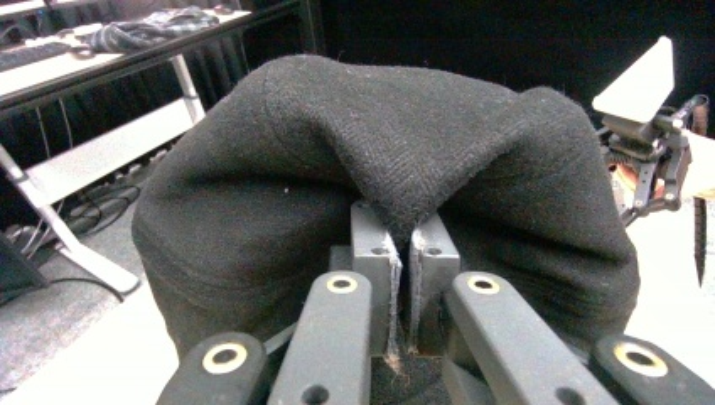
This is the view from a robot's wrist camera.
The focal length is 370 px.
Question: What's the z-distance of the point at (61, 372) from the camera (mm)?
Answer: 395 millimeters

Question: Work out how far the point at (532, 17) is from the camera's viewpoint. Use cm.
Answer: 110.7 centimeters

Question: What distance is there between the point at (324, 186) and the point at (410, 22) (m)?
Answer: 1.367 meters

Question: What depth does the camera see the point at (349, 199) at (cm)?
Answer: 10.9 centimeters

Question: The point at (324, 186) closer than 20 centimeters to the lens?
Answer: Yep

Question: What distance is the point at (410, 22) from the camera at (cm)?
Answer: 130.0 centimeters

